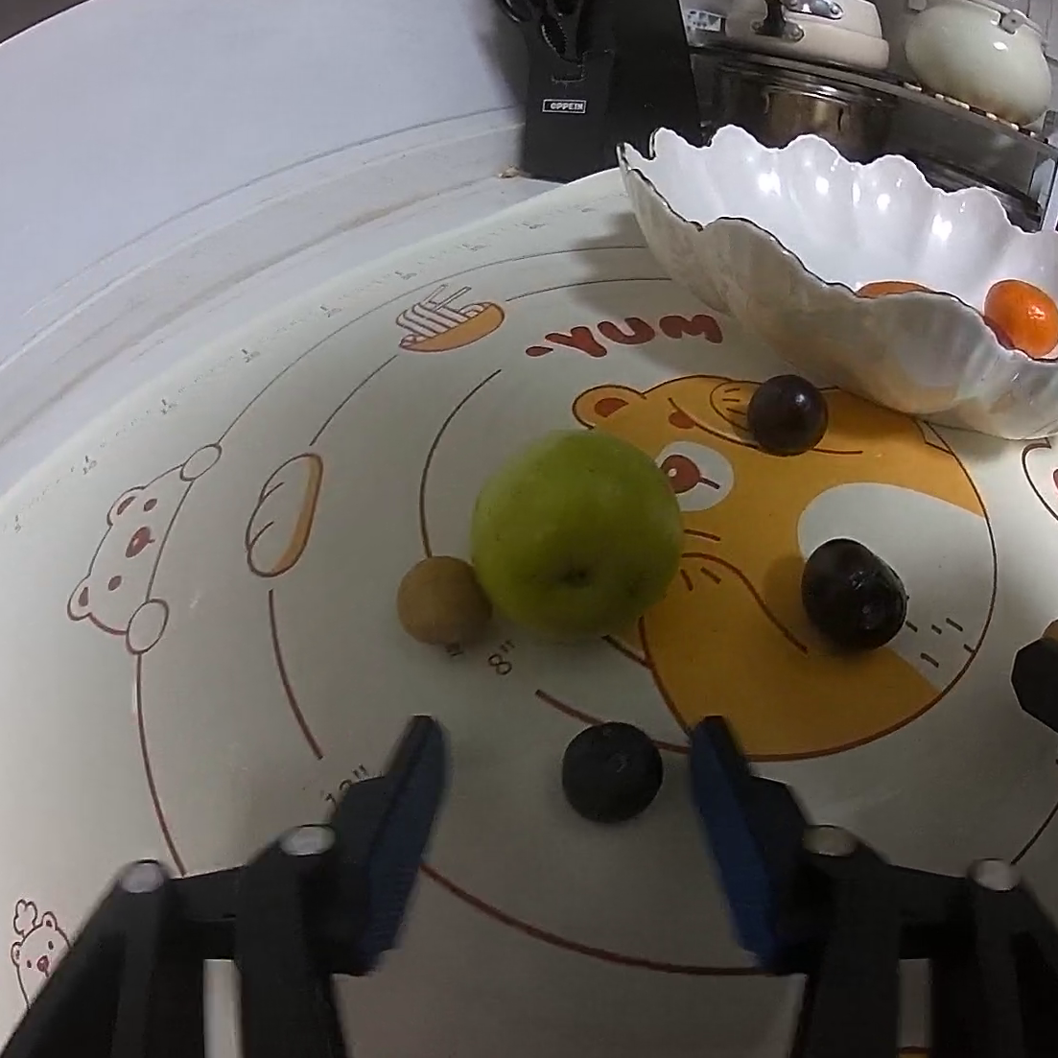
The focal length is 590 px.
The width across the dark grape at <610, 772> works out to 2.2 cm.
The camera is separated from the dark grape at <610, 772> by 11.5 cm.
